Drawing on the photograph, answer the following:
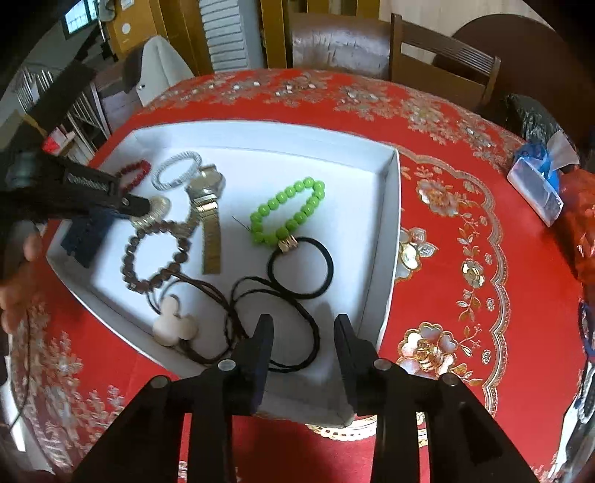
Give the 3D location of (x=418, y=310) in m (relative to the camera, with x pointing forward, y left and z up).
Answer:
(0.145, -0.084, -0.033)

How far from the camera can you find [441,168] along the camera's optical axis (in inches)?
8.19

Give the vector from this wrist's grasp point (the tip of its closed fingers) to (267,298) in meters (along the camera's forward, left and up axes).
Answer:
(0.021, 0.023, 0.013)

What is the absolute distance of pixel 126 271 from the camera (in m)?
0.16

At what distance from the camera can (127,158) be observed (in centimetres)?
22.6

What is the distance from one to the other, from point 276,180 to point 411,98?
1.059ft

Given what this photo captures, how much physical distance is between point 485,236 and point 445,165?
3.85 inches

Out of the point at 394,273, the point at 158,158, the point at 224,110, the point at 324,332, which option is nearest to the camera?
the point at 394,273

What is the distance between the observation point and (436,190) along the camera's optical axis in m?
0.19

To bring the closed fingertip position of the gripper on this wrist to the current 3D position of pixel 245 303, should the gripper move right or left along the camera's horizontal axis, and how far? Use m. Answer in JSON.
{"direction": "left", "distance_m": 0.037}

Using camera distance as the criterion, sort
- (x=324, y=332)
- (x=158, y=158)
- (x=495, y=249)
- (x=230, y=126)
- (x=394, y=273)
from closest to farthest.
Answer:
(x=394, y=273) → (x=324, y=332) → (x=495, y=249) → (x=230, y=126) → (x=158, y=158)

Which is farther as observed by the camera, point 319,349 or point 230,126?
point 230,126

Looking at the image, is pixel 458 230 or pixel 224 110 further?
pixel 224 110

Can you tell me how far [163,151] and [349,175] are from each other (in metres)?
0.23

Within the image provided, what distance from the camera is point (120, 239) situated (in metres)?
0.18

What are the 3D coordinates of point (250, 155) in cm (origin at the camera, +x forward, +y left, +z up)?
(21.3, 5.1, 11.0)

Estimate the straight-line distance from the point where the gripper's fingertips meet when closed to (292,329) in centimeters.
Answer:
1.5

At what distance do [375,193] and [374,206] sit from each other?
1.6 cm

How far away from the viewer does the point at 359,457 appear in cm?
10.5

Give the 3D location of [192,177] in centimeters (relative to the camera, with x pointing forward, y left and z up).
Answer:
(20.3, 10.9, 8.8)

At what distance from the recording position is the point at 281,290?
151 mm

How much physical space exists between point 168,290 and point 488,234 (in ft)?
0.96

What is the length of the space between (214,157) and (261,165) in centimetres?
5.9

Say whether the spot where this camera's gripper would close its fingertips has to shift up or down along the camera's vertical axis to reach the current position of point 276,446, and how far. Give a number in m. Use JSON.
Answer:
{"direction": "down", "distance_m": 0.079}

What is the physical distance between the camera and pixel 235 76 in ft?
1.14

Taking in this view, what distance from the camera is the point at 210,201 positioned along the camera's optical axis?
178mm

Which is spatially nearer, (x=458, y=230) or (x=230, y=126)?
(x=458, y=230)
